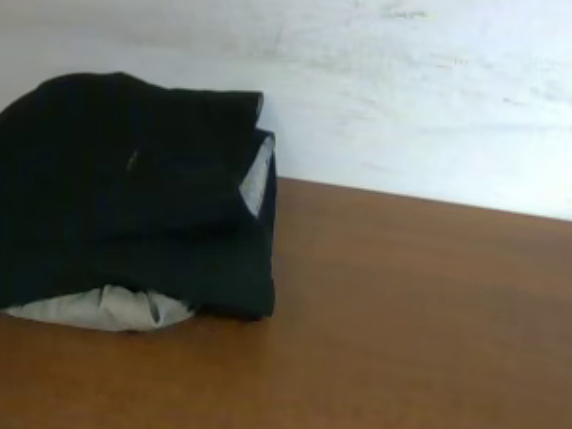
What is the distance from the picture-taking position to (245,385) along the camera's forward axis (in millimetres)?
366

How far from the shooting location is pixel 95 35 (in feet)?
2.064

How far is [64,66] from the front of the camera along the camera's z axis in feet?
2.132

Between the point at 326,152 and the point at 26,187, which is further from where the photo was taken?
the point at 326,152

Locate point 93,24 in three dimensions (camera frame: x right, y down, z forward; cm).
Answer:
(-18.9, -18.7, 62.5)

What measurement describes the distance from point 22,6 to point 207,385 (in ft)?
1.516

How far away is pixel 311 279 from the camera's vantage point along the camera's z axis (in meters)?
0.476

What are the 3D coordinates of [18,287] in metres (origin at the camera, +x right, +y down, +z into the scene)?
(-0.171, 0.047, 0.396)

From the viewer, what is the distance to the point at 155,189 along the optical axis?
1.526 ft

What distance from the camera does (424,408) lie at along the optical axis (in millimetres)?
358

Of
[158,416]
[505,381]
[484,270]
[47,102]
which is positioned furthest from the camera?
[47,102]

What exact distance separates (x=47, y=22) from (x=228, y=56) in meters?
0.190

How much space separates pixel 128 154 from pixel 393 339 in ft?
0.839

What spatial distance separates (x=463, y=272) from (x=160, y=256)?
24.5 centimetres

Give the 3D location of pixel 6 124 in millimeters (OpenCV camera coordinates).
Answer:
(-237, -76, 533)

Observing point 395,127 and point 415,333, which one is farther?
point 395,127

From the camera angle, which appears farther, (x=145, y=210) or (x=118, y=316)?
(x=145, y=210)

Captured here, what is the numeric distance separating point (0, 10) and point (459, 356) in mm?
552

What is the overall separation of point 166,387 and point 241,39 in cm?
35.9

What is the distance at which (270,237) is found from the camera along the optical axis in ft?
1.600

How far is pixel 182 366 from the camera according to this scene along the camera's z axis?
1.240 ft

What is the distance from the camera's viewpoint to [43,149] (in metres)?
0.512

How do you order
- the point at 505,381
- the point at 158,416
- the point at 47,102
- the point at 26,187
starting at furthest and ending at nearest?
the point at 47,102
the point at 26,187
the point at 505,381
the point at 158,416
